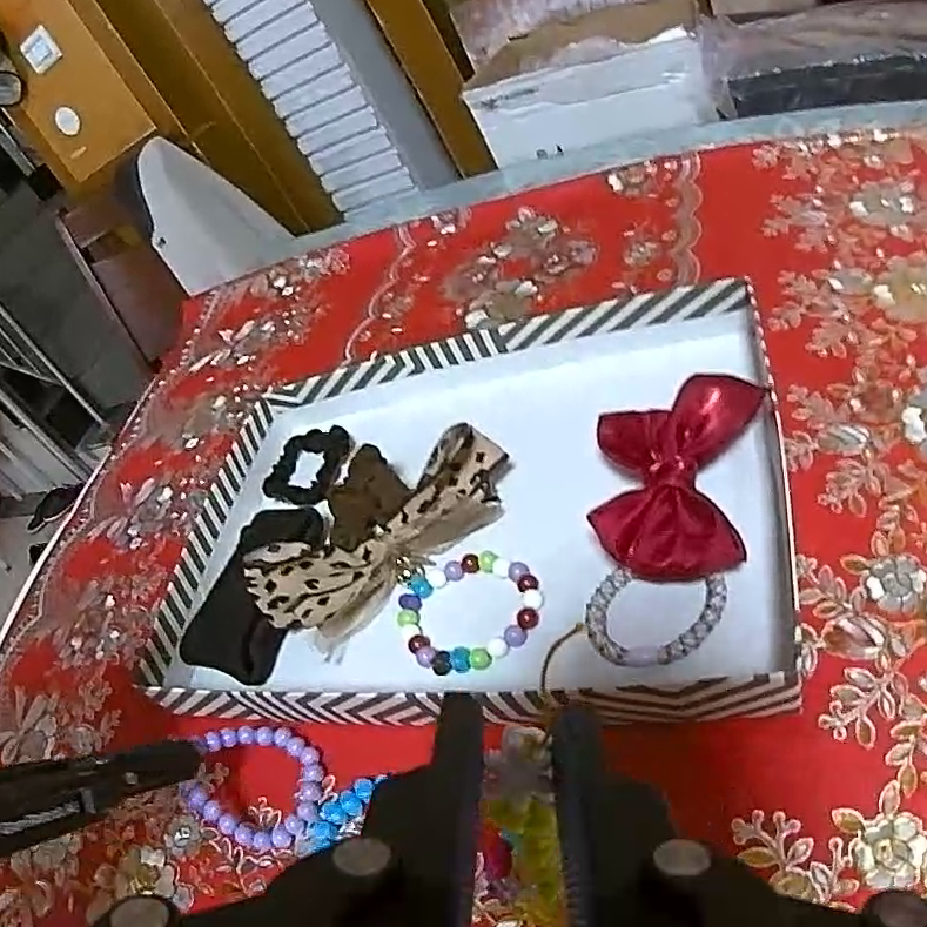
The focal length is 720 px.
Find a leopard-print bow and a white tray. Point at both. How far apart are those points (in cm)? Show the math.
Leopard-print bow: at (333, 596), depth: about 34.6 cm
White tray: at (535, 383), depth: about 41.7 cm
Offset in the image plane: about 15.6 cm
Depth offset = 41.7 - 34.6 = 7.1 cm
Straight-line distance = sqrt(offset in the image plane^2 + depth offset^2) = sqrt(15.6^2 + 7.1^2) = 17.1 cm
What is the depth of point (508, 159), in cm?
72.4
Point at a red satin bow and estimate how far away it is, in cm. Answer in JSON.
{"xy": [665, 531], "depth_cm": 29.4}
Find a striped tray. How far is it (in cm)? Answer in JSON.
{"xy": [724, 303], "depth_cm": 36.3}
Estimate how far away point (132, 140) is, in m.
1.08
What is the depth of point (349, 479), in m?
0.38
